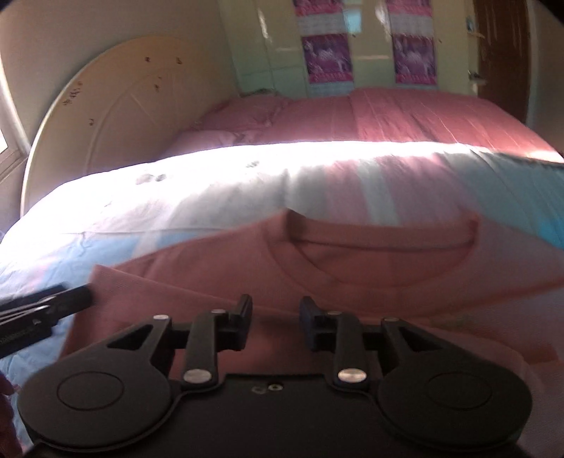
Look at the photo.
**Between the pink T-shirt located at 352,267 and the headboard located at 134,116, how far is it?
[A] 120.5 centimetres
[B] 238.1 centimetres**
[A] 120.5 centimetres

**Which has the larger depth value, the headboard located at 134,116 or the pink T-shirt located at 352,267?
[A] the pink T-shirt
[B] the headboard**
[B] the headboard

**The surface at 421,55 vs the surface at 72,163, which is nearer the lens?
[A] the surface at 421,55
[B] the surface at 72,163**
[B] the surface at 72,163

